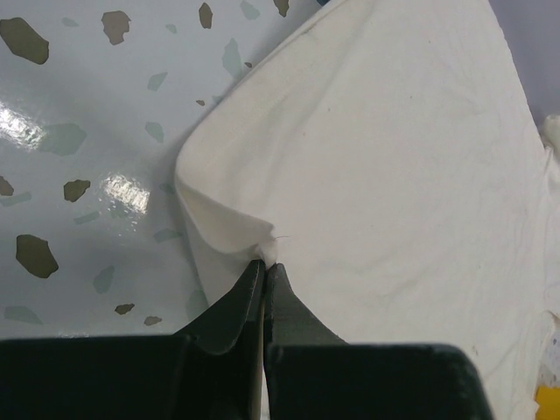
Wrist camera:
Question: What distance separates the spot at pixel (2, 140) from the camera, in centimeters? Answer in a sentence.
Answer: The range from the camera to the spot at pixel (2, 140) is 13.9 centimetres.

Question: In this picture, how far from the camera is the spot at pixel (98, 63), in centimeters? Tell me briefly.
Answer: The spot at pixel (98, 63) sits 15.9 centimetres from the camera.

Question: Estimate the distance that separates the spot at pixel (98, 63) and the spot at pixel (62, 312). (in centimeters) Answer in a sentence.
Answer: The estimated distance from the spot at pixel (62, 312) to the spot at pixel (98, 63) is 11.7 centimetres.

